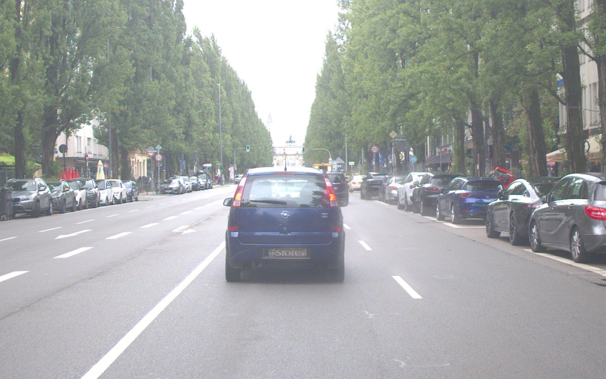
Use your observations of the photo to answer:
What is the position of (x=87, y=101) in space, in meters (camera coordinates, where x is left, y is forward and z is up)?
(14.29, 75.91, 5.84)

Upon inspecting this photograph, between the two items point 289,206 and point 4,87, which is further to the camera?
point 4,87

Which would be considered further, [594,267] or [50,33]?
[50,33]

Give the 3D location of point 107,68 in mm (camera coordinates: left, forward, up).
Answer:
(13016, 75974, 7976)

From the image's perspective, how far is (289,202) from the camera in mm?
15402

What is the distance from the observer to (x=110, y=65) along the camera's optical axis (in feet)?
249

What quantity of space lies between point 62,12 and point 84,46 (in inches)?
245

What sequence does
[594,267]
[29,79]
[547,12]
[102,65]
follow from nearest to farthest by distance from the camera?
[594,267]
[547,12]
[29,79]
[102,65]

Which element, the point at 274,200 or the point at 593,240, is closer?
the point at 274,200

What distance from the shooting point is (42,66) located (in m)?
61.5

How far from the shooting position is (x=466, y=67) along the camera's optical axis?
183ft

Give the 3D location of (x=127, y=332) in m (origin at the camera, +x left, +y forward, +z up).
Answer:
(1.69, 10.98, -1.37)

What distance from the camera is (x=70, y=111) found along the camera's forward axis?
254 feet

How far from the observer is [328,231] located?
15014 mm

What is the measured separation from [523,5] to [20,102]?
102 feet

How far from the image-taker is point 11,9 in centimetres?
6151

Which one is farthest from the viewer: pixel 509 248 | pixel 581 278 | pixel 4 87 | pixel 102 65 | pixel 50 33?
pixel 102 65

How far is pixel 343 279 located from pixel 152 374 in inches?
269

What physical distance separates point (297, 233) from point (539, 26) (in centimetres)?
2470

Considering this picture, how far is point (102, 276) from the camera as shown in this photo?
1707cm

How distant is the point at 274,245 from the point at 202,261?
514 cm

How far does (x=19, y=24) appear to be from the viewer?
204 ft

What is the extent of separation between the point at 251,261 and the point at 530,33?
24.5 meters
